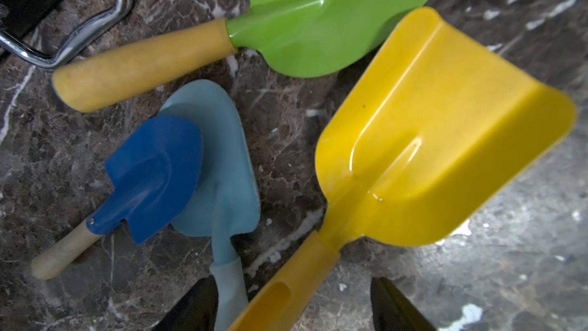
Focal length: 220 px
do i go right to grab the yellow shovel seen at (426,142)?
Yes

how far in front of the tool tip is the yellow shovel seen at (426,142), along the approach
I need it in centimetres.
3.1 cm forward.

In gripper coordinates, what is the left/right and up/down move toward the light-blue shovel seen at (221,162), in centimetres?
It's 3.9 cm left and 3.3 cm up in the gripper's frame.

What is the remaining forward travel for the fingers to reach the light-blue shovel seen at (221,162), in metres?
About 0.046 m, forward only.

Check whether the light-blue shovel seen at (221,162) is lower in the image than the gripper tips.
No.

